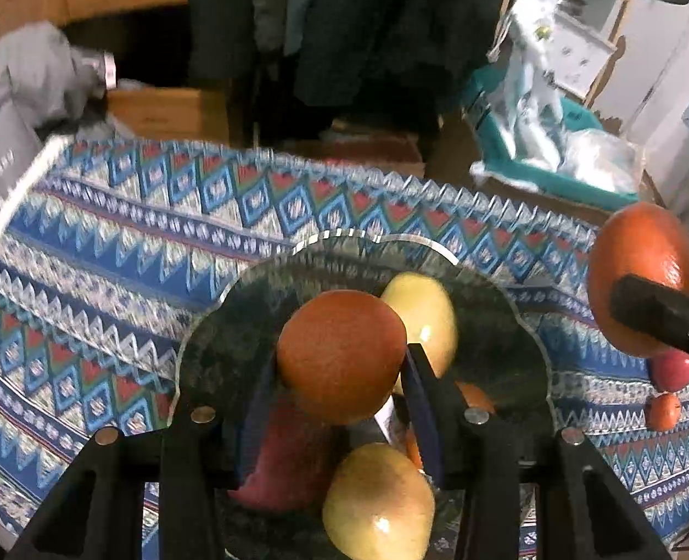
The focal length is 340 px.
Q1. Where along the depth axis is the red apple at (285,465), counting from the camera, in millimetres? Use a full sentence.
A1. Looking through the camera, the red apple at (285,465) is about 149 millimetres away.

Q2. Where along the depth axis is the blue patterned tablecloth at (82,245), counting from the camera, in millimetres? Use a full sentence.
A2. Looking through the camera, the blue patterned tablecloth at (82,245) is about 233 millimetres away.

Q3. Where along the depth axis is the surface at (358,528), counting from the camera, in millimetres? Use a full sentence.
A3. Looking through the camera, the surface at (358,528) is about 137 millimetres away.

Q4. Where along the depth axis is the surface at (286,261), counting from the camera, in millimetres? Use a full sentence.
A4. Looking through the camera, the surface at (286,261) is about 226 millimetres away.

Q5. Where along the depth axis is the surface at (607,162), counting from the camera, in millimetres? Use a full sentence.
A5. Looking through the camera, the surface at (607,162) is about 454 millimetres away.

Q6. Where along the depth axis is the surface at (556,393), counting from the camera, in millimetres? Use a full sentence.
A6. Looking through the camera, the surface at (556,393) is about 223 millimetres away.

